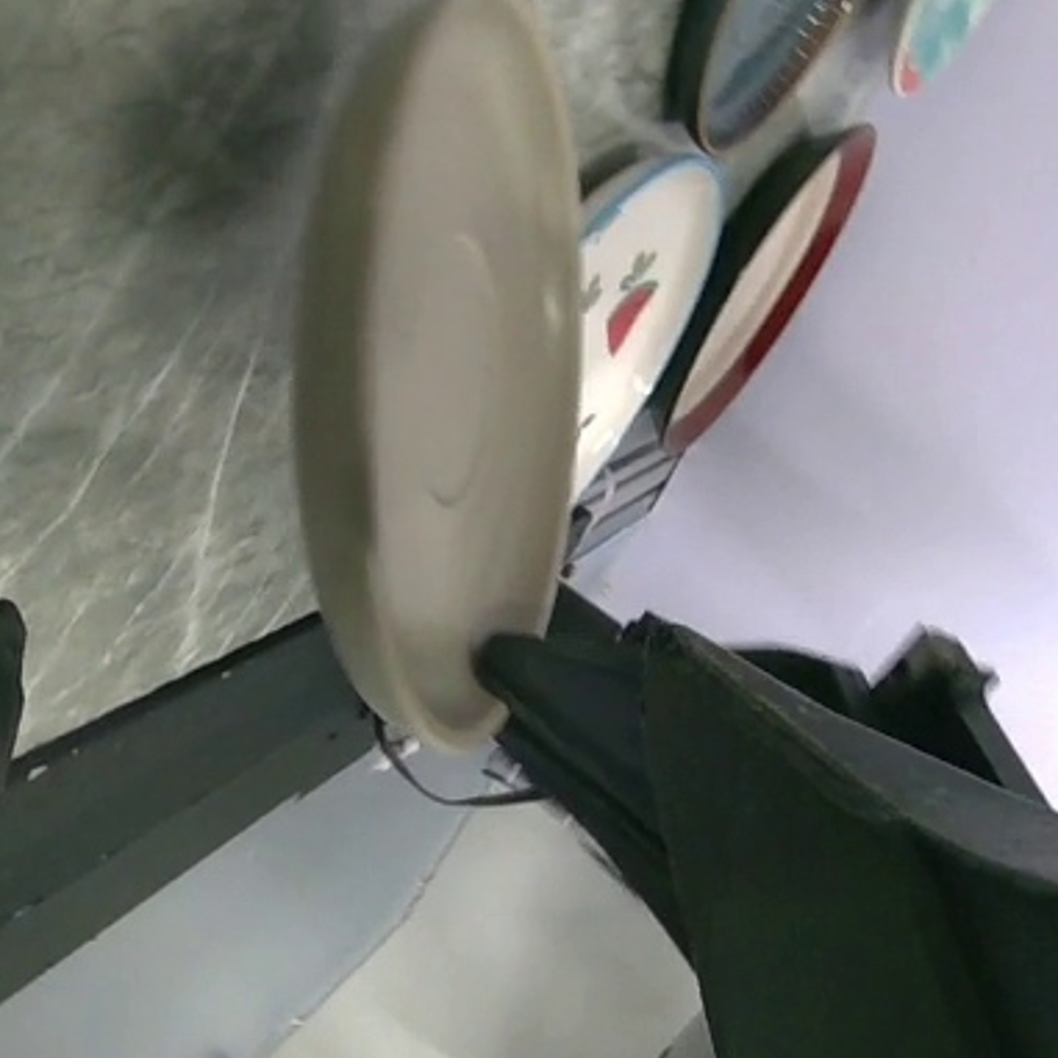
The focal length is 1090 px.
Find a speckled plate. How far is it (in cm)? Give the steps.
Location: (770, 292)
Opposite edges: (664, 439), (839, 133)
Span in the image = √((839 - 664)² + (439 - 133)²) = 353 px
Physical span ≈ 19.8 cm
Depth = focal length × physical span / span in the image = 1090 × 19.8 / 353 = 61.1 cm
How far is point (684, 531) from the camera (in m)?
0.793
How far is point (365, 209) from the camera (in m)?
0.147
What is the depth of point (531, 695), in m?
0.226
